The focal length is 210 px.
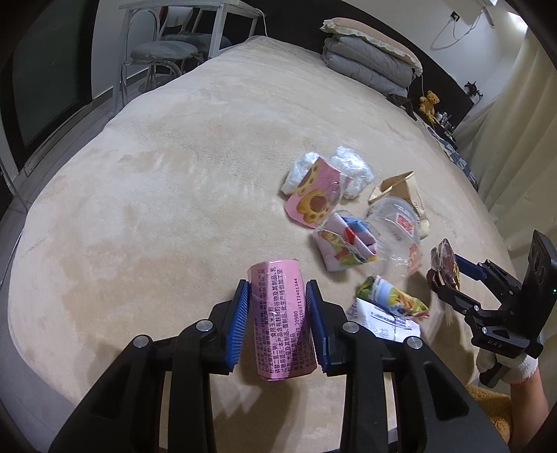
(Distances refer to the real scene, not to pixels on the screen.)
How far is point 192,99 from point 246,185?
16.9cm

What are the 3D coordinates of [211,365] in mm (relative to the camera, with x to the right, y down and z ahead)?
(-24, 46, 62)

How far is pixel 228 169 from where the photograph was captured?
0.211 metres

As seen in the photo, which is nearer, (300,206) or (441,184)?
(300,206)

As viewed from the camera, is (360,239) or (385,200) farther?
(385,200)

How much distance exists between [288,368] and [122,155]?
0.242 m

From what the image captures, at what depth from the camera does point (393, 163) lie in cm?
37.2

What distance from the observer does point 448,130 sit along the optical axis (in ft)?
4.809

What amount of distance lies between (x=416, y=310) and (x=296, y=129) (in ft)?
0.878

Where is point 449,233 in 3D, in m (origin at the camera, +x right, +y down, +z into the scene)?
(0.338, 0.001, 0.332)

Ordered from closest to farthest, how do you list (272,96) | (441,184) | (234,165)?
(234,165)
(272,96)
(441,184)

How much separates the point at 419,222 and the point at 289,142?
197mm

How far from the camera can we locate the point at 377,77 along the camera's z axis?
3.309 ft

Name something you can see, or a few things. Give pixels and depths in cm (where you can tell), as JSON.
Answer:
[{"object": "pillow", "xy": [371, 36]}, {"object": "pink printed wrapper", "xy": [280, 319], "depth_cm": 9.8}, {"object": "small teddy bear", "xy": [429, 102], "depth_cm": 134.9}, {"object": "beige bed cover", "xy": [157, 195], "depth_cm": 16.5}]

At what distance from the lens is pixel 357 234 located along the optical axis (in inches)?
6.42

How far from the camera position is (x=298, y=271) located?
0.109 m

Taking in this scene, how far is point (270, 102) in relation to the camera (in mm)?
321

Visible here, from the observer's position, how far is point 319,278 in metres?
0.181
